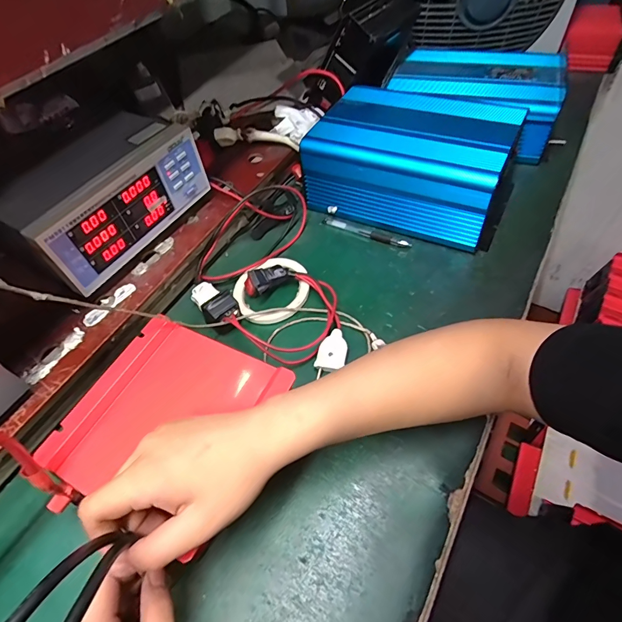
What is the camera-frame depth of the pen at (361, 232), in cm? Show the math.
Opposite edges: (323, 219), (411, 246)
Actual size across the view ~ 13.2 cm
Size in the image = sqrt((411 - 323)**2 + (246 - 219)**2) = 92 px
Focal length ~ 390 px
Distance = focal length * actual size / size in the image = 390 * 13.2 / 92 = 56.0 cm
